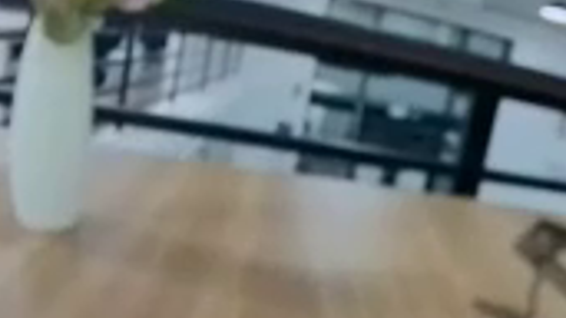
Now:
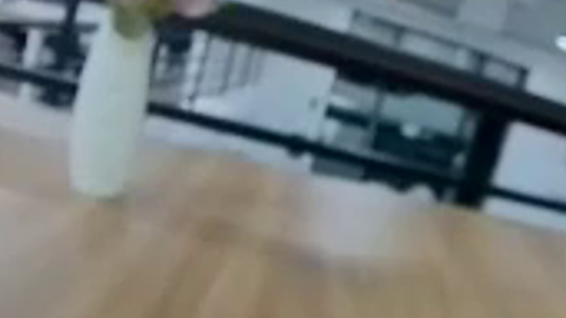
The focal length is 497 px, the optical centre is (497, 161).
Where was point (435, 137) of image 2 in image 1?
[423, 116]
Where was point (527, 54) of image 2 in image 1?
[511, 26]
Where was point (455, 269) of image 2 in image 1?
[461, 276]
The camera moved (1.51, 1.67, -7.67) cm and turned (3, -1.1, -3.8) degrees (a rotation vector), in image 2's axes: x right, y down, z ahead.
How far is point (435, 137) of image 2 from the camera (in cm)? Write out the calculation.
In image 1: (423, 116)
Lens distortion: small
Corrected for the turn = (423, 116) rotated by (-3, 1.1, 3.8) degrees = (435, 138)
Parallax in y = 138 - 137 = 1 px, too small to triangulate
Estimated depth: about 720.3 cm
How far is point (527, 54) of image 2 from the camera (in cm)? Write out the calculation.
In image 1: (511, 26)
Lens distortion: small
Corrected for the turn = (511, 26) rotated by (-3, 1.1, 3.8) degrees = (528, 55)
Parallax in x = 528 - 527 = 1 px, too small to triangulate
Estimated depth: about 727.4 cm
